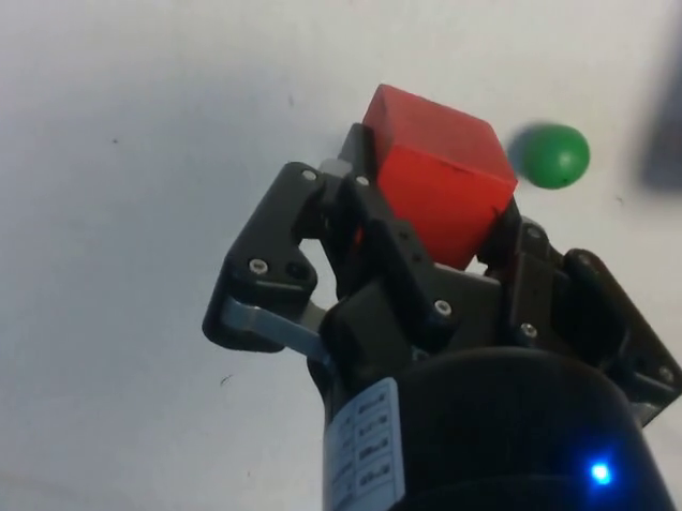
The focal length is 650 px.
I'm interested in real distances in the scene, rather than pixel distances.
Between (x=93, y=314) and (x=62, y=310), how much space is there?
0.071 ft

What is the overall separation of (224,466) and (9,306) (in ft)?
0.801

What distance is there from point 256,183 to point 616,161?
25.5cm

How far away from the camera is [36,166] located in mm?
420

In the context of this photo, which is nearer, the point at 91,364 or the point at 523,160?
the point at 523,160

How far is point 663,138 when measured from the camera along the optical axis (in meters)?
0.463

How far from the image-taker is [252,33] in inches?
15.32

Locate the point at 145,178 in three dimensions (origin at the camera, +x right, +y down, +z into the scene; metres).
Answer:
(-0.129, -0.051, 0.434)

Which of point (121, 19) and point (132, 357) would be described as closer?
point (121, 19)

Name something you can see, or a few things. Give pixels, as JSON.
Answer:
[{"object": "cube", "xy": [439, 186]}]

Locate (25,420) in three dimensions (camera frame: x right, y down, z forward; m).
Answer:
(-0.262, 0.137, 0.545)

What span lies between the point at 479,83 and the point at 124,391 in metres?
0.368

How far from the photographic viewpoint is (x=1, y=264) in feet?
1.502

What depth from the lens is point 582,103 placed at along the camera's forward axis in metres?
0.440

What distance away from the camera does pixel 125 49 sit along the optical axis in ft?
1.266

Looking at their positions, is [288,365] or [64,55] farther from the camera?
[288,365]

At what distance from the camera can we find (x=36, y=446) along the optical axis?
0.563 m

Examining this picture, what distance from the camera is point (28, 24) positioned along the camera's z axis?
0.372 metres
